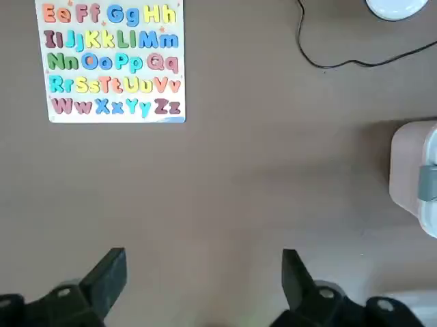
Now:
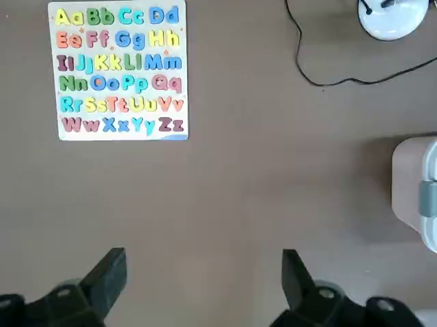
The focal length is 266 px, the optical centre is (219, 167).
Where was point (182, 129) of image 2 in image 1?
[179, 112]
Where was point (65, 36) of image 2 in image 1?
[52, 9]
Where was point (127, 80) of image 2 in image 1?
[120, 58]
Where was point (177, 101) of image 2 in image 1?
[173, 82]
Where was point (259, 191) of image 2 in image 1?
[257, 175]
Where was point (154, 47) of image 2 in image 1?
[149, 23]
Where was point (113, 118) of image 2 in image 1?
[106, 100]
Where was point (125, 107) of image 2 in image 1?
[119, 87]
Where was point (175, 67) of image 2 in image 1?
[172, 45]
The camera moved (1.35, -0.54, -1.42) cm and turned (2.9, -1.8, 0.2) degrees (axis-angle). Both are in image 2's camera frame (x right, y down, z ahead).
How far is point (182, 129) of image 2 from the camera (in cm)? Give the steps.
Match in image 1: (179, 112)
Lens distortion: small
Corrected for the turn = (179, 112) rotated by (-2.9, 1.8, -0.2) degrees = (188, 126)
Disparity in x = 188 - 182 = 6 px, too small to triangulate
Depth by eye: about 60.2 cm
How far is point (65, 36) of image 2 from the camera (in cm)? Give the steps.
Match in image 1: (52, 9)
Lens distortion: small
Corrected for the turn = (52, 9) rotated by (-2.9, 1.8, -0.2) degrees = (67, 30)
Disparity in y = 30 - 36 = -6 px, too small to triangulate
Depth by eye: about 57.7 cm
